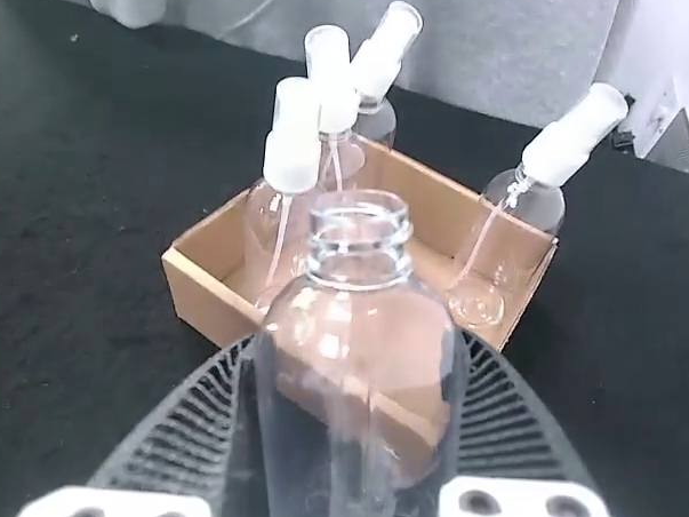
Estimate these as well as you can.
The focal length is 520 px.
Guess how far the box near column 206, row 276 is from the lens. [centimetres] Round it. Tell me briefly. (Use "none" if it's out of view.) Depth: 24 cm.
